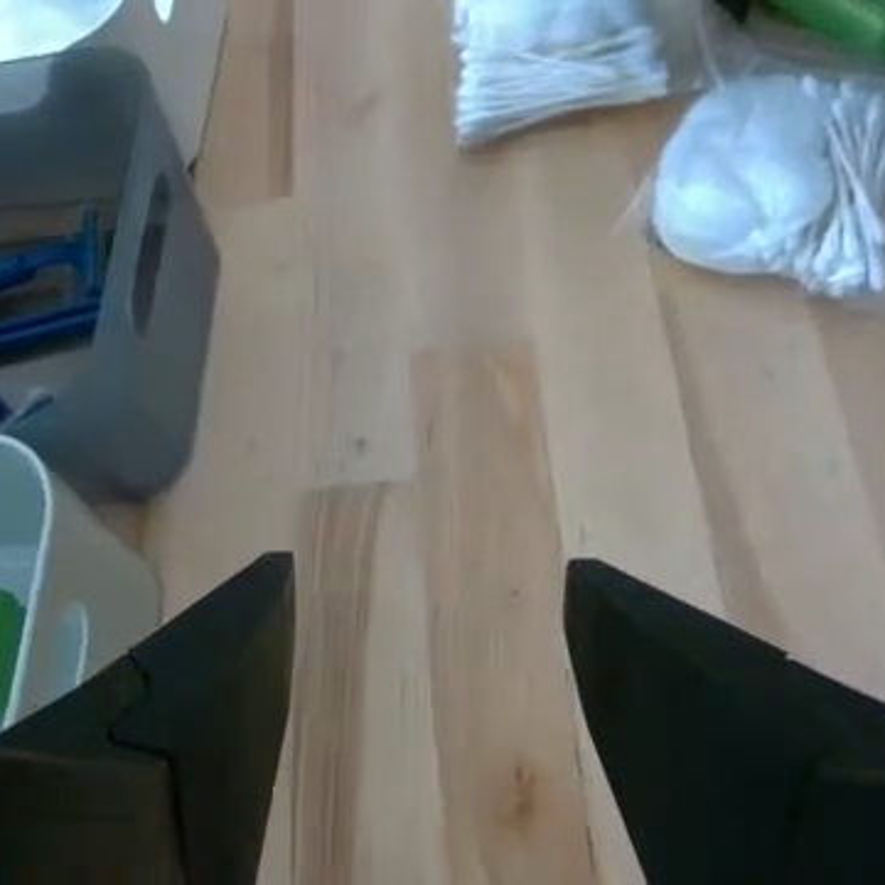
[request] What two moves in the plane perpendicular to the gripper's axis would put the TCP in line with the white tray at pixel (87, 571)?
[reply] Left 8.5 cm; down 5.0 cm.
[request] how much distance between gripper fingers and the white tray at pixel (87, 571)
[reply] 13.7 cm.
